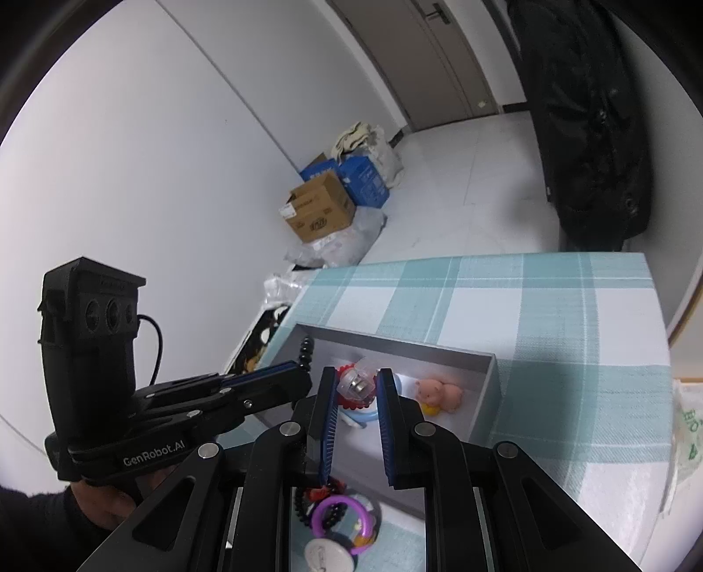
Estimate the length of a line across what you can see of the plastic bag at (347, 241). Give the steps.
Physical size ≈ 43.3 cm
Opposite edges: (306, 266), (386, 218)
Size in the image = √((386 − 306)² + (266 − 218)²) = 93 px
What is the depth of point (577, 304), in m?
0.17
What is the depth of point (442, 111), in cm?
182.5
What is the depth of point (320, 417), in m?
0.08
